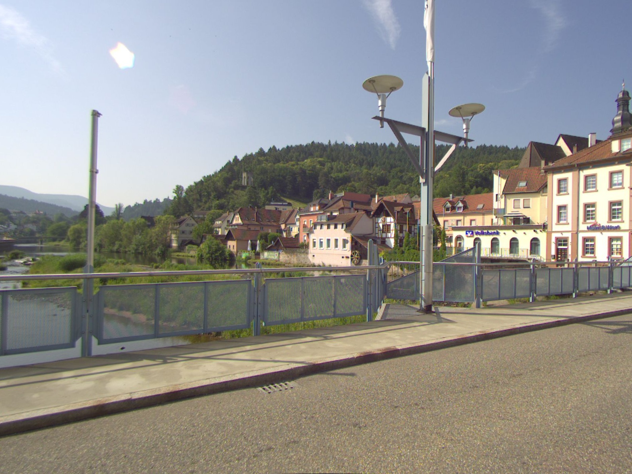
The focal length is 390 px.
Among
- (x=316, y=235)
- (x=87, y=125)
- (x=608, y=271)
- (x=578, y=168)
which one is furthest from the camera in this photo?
(x=316, y=235)

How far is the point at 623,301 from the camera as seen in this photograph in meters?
9.41

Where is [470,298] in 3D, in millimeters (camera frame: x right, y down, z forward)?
(3600, 1378, 8890)

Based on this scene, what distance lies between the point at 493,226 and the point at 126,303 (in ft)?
168

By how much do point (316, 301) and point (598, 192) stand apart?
146ft

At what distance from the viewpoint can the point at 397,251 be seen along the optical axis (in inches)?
2445

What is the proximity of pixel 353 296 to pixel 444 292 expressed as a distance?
9.93 ft

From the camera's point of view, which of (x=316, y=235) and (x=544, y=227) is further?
(x=316, y=235)

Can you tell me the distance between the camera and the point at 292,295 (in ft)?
21.1

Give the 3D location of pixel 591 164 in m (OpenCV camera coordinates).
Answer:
(29.22, -7.40, 40.25)

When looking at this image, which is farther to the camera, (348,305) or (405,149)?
(405,149)

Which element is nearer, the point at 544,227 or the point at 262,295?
the point at 262,295

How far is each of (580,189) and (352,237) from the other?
1456 inches

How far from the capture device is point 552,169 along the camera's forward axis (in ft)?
145

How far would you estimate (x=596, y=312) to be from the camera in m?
8.28

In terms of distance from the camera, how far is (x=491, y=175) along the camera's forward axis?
66.8m

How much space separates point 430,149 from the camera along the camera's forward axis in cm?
824

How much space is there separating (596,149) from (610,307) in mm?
40370

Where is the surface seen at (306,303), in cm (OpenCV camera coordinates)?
(-14, 109, 661)

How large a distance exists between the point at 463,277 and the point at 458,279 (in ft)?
0.41

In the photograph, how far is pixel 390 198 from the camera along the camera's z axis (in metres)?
74.7

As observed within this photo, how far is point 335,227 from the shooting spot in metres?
74.3

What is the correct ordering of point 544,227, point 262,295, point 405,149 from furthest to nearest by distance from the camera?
point 544,227 → point 405,149 → point 262,295
